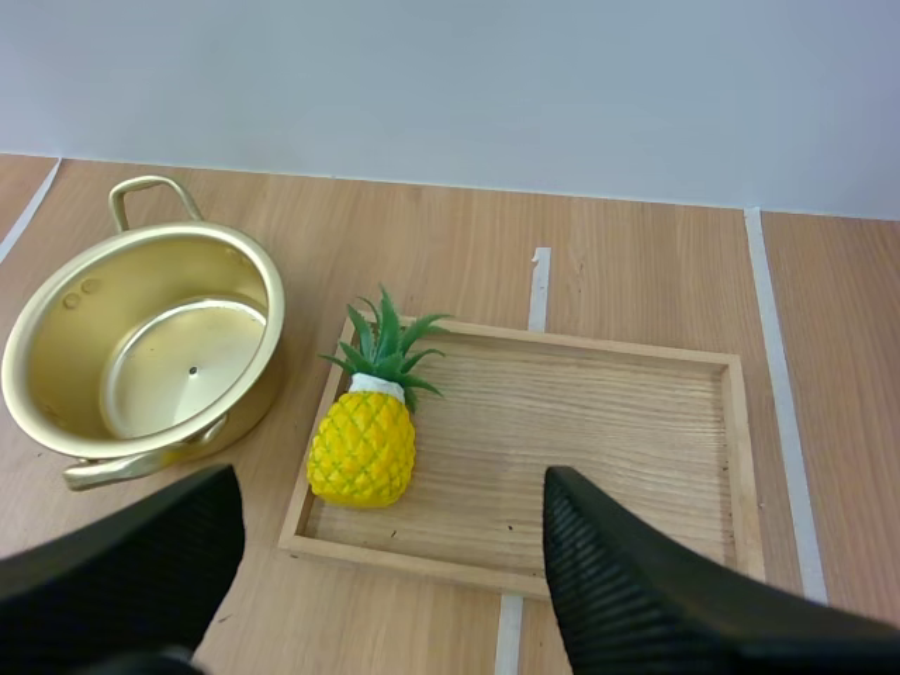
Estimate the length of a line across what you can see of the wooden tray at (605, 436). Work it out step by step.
Actual size ≈ 16.6 cm
Edge pixels: (514, 609), (548, 335)
Size in the image = √((548 − 514)² + (609 − 335)²) = 276 px
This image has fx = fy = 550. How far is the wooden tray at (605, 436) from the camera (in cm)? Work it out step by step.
Depth = focal length × actual size ÷ size in the image = 550 × 16.6 ÷ 276 = 33.1 cm
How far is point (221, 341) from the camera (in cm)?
39.6
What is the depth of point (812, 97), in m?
0.351
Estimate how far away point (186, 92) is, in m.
0.421
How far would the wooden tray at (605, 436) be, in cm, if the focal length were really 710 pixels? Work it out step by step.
Depth = focal length × actual size ÷ size in the image = 710 × 16.6 ÷ 276 = 42.7 cm
